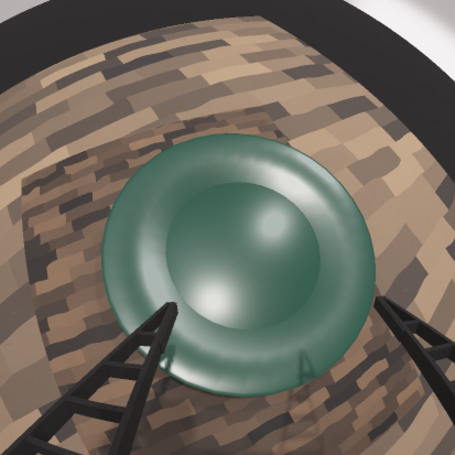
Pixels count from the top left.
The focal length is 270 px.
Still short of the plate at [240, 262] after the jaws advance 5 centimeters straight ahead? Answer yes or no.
yes
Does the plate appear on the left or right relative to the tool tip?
left
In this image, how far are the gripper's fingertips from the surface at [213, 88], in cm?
About 31.0 centimeters from the surface at [213, 88].
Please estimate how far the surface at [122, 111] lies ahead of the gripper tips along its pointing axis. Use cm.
21.3 centimeters in the pointing direction.
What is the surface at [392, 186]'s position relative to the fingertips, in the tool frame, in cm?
17.4 centimeters right, 3.1 centimeters up and 21.1 centimeters forward, gripper frame.
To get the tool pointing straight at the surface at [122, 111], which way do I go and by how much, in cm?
It needs 15.9 centimeters left and 12.2 centimeters up.
